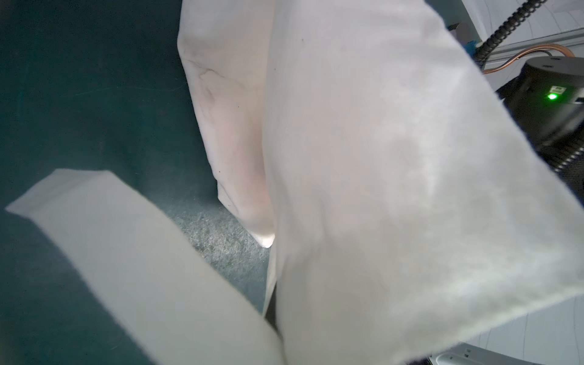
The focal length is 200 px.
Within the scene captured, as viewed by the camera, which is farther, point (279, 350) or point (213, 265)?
point (213, 265)

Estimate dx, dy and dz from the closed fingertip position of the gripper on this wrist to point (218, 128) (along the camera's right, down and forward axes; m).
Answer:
(-0.079, -0.101, 0.130)

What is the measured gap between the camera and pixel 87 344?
199 millimetres

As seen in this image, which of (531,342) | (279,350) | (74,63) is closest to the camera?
(279,350)

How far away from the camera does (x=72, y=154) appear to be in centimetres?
17.0

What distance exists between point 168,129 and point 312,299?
0.665ft

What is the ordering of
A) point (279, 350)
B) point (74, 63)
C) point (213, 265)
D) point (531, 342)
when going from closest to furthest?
point (279, 350), point (74, 63), point (213, 265), point (531, 342)

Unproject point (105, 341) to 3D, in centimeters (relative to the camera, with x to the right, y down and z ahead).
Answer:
(-18.8, 15.6, 20.7)

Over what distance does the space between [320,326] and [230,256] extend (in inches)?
8.80

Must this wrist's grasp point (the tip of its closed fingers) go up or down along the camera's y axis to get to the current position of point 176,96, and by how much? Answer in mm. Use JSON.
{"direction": "up", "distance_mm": 125}

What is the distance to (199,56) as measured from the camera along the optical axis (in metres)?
0.204

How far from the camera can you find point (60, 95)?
6.31 inches

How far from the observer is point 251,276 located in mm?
288

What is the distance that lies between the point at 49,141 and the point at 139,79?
0.268 feet

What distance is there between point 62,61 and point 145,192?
11.3 cm

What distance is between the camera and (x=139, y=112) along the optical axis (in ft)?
0.618

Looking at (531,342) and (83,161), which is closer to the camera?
(83,161)

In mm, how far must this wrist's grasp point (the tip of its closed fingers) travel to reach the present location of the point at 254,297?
238

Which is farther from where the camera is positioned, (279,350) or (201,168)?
(201,168)

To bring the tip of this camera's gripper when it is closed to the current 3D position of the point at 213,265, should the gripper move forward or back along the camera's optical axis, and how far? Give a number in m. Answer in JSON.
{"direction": "forward", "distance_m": 0.160}

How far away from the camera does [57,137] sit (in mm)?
163

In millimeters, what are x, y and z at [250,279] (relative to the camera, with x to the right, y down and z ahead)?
(-56, 134, 287)

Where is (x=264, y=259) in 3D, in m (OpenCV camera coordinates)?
(-0.037, 0.111, 0.295)

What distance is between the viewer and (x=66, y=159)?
16.8cm

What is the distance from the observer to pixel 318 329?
0.063m

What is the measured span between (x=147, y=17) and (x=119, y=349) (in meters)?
0.308

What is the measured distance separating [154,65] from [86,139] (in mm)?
84
